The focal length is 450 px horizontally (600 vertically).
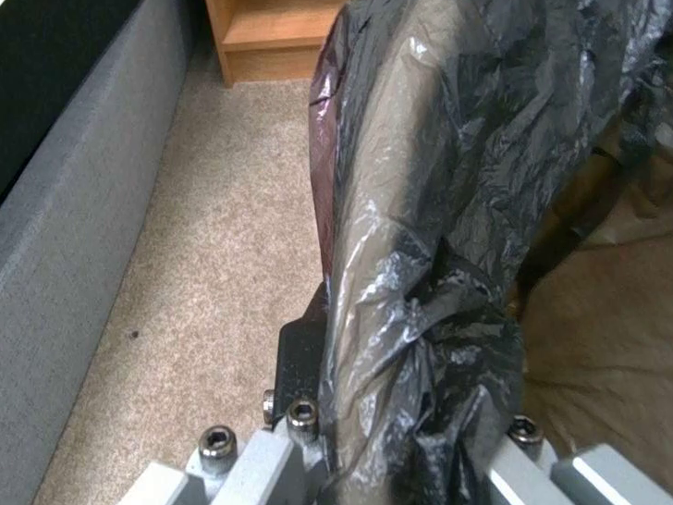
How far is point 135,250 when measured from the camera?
26.95 inches

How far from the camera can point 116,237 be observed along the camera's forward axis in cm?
63.5

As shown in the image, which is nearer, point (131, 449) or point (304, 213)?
point (131, 449)

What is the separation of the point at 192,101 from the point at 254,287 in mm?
379

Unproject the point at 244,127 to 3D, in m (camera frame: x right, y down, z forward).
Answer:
(-0.166, -0.169, 0.811)

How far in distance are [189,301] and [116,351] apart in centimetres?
11.0

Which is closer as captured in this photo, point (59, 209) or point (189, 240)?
point (59, 209)

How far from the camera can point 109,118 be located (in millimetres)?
609

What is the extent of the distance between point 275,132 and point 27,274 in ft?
1.425

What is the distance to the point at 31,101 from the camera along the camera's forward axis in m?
0.500

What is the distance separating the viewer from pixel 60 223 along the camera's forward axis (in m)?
0.516

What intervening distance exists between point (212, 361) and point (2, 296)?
239 mm

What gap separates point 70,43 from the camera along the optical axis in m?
0.551

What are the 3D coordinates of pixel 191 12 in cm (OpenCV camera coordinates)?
(-29.4, -36.5, 91.0)

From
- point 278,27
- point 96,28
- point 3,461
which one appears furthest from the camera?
point 278,27

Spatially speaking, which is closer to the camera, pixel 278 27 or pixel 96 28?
pixel 96 28

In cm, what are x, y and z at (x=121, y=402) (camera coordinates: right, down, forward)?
(-27.6, 14.4, 55.9)

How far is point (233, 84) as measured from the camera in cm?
87.9

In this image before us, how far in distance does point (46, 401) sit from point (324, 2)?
67.7 cm

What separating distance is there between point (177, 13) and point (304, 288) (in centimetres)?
51.0

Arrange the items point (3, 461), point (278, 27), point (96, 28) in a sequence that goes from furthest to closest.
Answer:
1. point (278, 27)
2. point (96, 28)
3. point (3, 461)

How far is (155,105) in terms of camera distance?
29.58 inches

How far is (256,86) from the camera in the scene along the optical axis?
86.9cm
